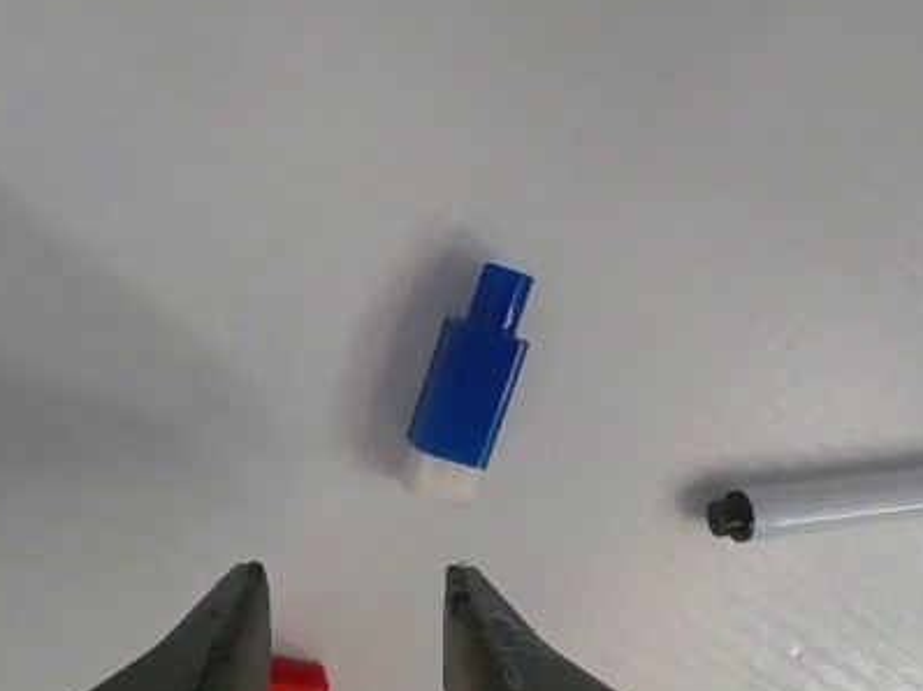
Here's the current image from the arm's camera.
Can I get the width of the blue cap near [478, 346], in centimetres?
1.4
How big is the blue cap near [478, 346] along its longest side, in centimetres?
3.3
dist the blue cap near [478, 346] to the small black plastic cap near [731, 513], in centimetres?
5.9
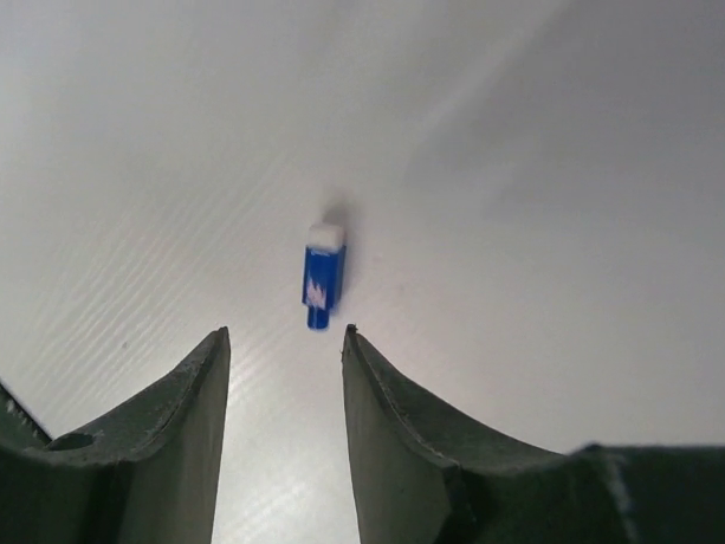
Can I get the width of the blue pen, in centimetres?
1.4
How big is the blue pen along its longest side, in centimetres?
4.2
